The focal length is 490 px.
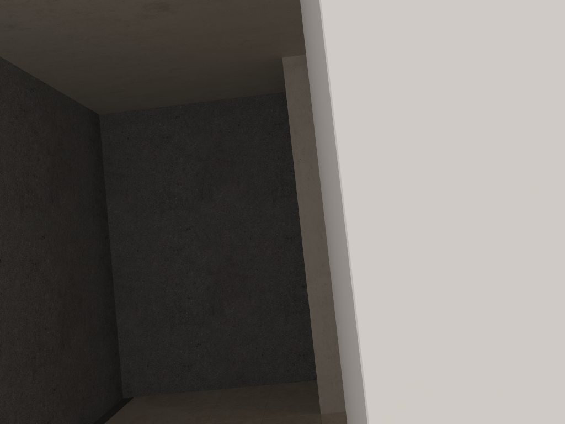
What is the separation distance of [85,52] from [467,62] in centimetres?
309

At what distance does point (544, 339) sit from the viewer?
421 millimetres

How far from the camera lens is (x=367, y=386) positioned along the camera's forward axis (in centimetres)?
43

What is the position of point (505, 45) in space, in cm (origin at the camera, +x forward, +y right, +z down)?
(44, 20, -15)

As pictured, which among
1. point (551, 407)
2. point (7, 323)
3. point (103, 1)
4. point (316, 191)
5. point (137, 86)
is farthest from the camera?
point (137, 86)

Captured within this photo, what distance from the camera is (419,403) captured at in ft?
1.39

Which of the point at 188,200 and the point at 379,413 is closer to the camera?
the point at 379,413

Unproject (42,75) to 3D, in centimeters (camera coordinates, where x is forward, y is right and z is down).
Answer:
(335, -164, -94)

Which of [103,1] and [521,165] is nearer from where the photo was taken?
[521,165]

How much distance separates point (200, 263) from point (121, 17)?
7.20 ft

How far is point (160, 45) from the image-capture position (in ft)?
10.1

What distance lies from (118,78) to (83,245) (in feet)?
4.28

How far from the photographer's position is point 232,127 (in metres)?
4.30

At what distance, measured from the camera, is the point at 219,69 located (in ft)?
11.8

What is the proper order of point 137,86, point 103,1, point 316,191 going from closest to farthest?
1. point 103,1
2. point 316,191
3. point 137,86

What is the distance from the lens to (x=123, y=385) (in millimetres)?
4236

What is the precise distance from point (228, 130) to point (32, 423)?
262cm

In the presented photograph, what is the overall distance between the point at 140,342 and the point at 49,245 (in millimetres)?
1341

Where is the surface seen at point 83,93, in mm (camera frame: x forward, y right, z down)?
(3785, -1539, -920)

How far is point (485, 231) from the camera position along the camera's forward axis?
428 mm

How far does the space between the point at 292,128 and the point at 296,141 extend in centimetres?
10

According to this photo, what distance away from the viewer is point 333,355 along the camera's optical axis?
3.36 meters

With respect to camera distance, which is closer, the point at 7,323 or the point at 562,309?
the point at 562,309
